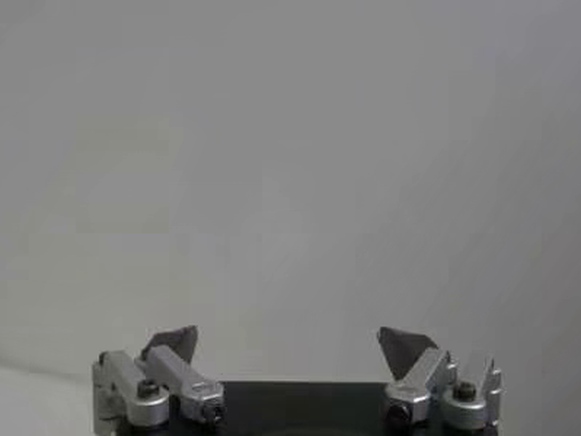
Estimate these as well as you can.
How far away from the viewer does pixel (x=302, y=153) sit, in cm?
52.3
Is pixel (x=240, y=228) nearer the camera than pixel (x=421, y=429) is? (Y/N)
N
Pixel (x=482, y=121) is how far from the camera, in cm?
50.8
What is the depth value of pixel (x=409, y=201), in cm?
52.7
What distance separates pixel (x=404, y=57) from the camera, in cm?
50.0
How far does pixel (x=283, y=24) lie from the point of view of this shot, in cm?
50.2
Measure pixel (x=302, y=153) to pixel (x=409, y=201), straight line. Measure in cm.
12.9
